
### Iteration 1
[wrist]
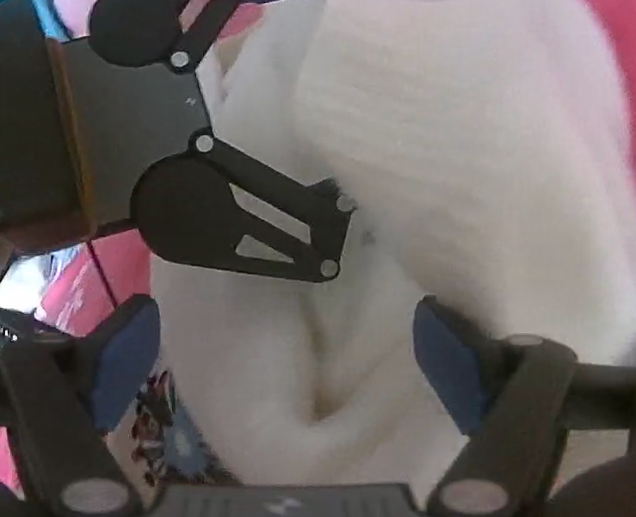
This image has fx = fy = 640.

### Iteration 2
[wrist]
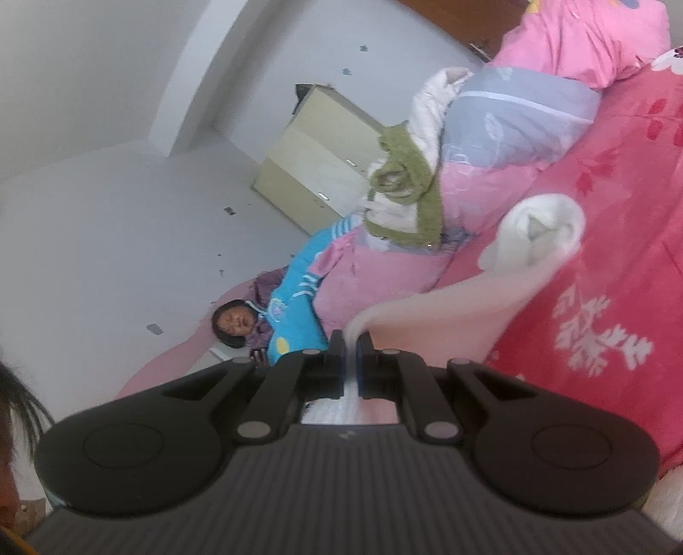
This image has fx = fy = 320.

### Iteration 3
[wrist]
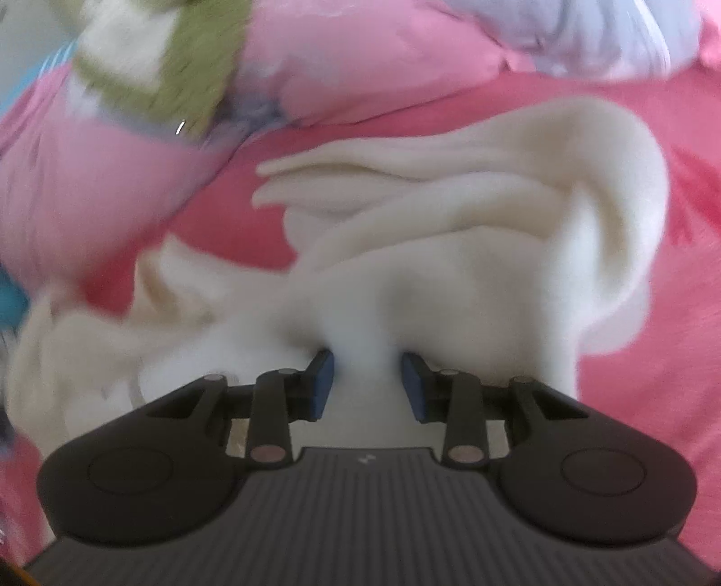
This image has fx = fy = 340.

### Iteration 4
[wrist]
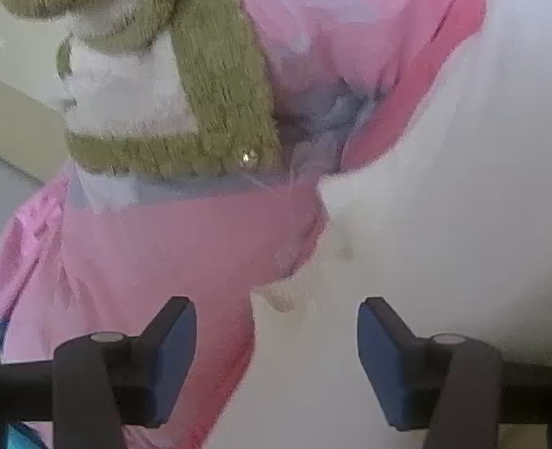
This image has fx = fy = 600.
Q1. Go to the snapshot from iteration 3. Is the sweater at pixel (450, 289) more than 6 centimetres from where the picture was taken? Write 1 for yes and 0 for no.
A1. 1

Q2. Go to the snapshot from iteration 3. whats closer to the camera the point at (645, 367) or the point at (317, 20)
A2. the point at (645, 367)

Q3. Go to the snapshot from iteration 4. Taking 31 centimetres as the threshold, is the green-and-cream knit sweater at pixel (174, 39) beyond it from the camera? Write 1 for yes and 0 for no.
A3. 1

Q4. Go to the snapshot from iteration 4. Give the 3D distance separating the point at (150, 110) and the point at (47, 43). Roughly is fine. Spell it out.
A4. two hundred three centimetres

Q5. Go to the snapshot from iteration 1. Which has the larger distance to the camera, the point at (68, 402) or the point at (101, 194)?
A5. the point at (101, 194)

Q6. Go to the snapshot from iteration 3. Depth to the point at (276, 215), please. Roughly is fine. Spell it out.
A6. twenty-five centimetres

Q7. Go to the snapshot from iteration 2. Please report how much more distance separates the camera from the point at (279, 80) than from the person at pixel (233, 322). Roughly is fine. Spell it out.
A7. one hundred nineteen centimetres

